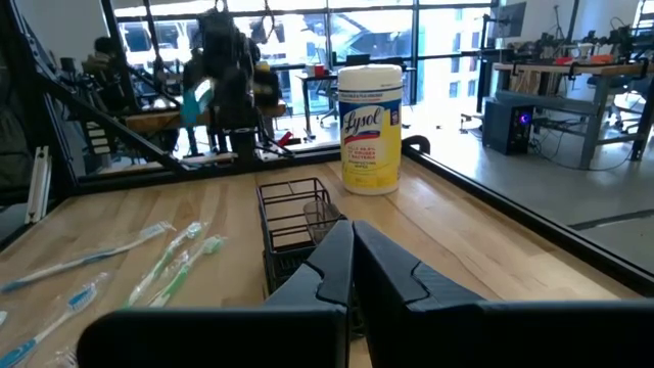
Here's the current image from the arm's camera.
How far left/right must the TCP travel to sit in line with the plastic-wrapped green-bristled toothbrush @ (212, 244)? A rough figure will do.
0.17 m left

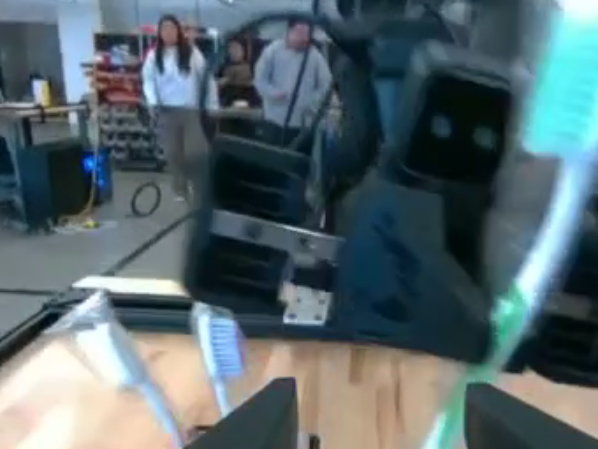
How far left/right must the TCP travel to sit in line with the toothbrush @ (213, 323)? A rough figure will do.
0.06 m left

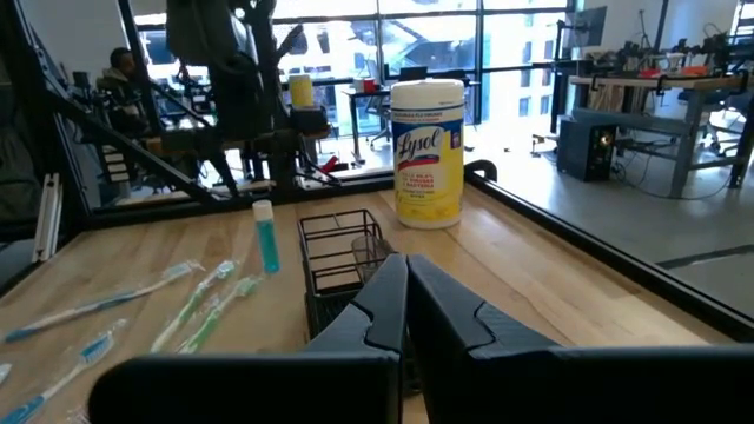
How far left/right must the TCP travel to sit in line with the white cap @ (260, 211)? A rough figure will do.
0.15 m left

